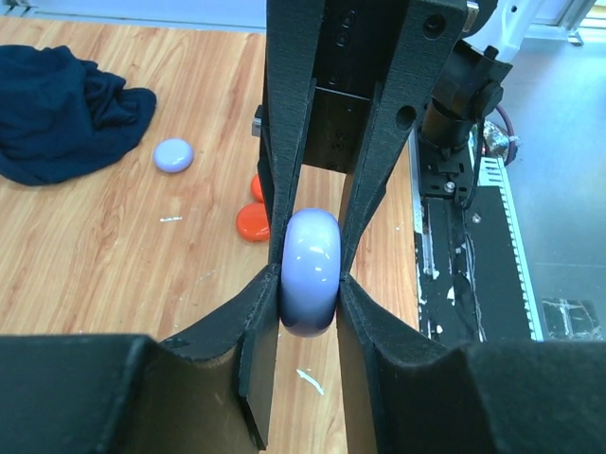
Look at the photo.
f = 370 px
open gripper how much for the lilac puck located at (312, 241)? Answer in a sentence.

Width-wise, the lilac puck located at (312, 241) comes in at 0.019 metres.

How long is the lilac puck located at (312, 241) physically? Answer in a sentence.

The physical length of the lilac puck located at (312, 241) comes to roughly 0.045 metres.

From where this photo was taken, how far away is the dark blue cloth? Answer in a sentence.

The distance between the lens and the dark blue cloth is 0.434 metres.

